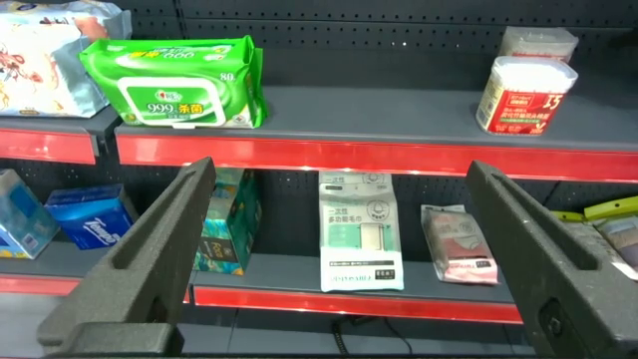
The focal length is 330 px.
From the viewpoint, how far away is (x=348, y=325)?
101.0 cm

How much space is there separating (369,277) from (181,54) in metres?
0.532

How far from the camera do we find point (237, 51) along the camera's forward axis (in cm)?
36.6

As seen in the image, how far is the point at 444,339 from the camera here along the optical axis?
99.3cm

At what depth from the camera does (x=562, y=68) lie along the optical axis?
39.0 centimetres

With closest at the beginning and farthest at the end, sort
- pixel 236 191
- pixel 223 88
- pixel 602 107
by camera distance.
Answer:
pixel 223 88 < pixel 602 107 < pixel 236 191

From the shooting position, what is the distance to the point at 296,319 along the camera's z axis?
1003mm

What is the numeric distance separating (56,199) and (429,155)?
811 millimetres

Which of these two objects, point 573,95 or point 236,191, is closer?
point 573,95

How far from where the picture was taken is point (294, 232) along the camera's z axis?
0.815m

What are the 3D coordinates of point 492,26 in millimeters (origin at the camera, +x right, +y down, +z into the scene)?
(322, -290, 591)

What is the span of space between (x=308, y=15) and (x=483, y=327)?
1.018 m

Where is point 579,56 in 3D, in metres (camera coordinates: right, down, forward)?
(0.492, -0.241, 0.604)

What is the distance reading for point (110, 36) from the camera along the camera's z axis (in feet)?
1.586

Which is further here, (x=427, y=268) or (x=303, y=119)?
(x=427, y=268)

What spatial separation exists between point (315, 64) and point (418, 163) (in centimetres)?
29.2

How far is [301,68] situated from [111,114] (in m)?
0.310

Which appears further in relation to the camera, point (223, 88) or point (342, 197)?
point (342, 197)

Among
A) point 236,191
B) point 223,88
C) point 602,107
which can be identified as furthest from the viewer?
point 236,191

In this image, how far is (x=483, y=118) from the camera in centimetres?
43.1

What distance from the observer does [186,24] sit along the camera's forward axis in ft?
2.056

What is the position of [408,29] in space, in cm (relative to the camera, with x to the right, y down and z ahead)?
(16.9, -28.9, 60.4)

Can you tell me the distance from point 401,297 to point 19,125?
70.4cm
